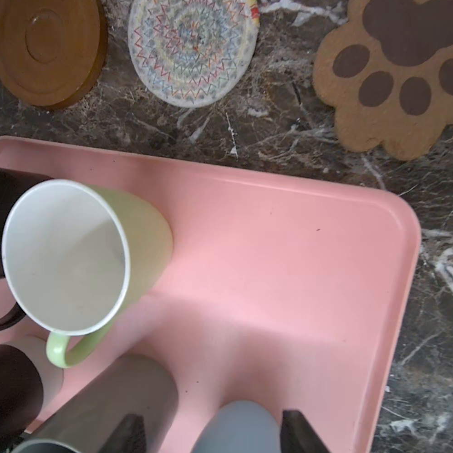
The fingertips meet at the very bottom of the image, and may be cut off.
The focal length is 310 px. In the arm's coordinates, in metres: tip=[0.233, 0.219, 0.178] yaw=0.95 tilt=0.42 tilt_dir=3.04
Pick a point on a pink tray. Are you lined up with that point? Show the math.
Pink tray: pixel (267, 318)
Going straight down, the gripper lands at: (257, 298)
Offset right in the image ≈ 0.007 m
Offset up in the image ≈ -0.016 m
Image right, in the arm's axes = (cos(yaw), sin(yaw)) = (cos(0.95), sin(0.95)) = (0.582, 0.813)
Image up, in the arm's axes = (-sin(yaw), cos(yaw)) = (-0.813, 0.582)
Move = offset right · image right + offset up · image up = 0.007 · (0.582, 0.813) + (-0.016) · (-0.813, 0.582) = (0.017, -0.004) m
Goal = tip + move = (0.233, 0.219) + (0.017, -0.004) = (0.250, 0.215) m
Distance to move = √(0.017² + (-0.004)²) = 0.017 m
Lined up (within 0.02 m)? 0.017 < 0.02, so yes
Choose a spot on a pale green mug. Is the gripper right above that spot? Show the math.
Pale green mug: pixel (73, 235)
Going straight down, the gripper lands at: (257, 298)
Offset right in the image ≈ -0.125 m
Offset up in the image ≈ 0.051 m
Image right, in the arm's axes = (cos(yaw), sin(yaw)) = (cos(0.95), sin(0.95)) = (0.582, 0.813)
Image up, in the arm's axes = (-sin(yaw), cos(yaw)) = (-0.813, 0.582)
Move = offset right · image right + offset up · image up = -0.125 · (0.582, 0.813) + 0.051 · (-0.813, 0.582) = (-0.114, -0.072) m
Goal = tip + move = (0.233, 0.219) + (-0.114, -0.072) = (0.119, 0.147) m
Distance to move = √((-0.114)² + (-0.072)²) = 0.135 m
Lined up (within 0.02 m)? 0.135 ≥ 0.02, so no
